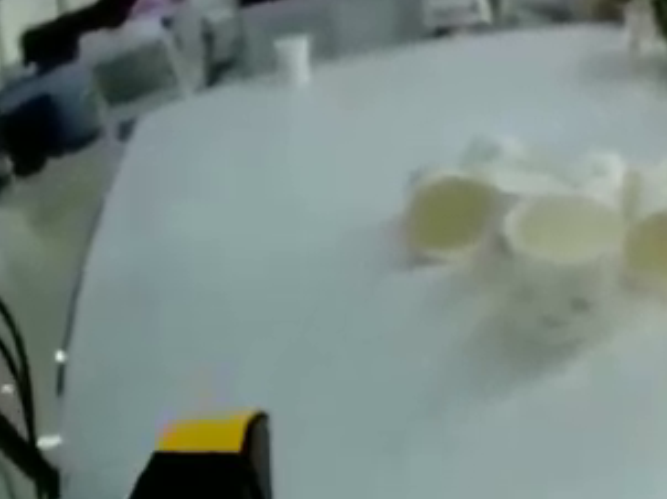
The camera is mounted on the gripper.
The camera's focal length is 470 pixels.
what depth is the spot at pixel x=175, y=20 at That's 102.8 in.
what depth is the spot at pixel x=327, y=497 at That's 9.5 in.
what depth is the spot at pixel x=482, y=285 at That's 13.7 in.
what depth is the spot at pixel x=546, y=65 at That's 32.2 in.
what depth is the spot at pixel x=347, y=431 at That's 10.8 in.
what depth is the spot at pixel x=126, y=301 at That's 17.1 in.
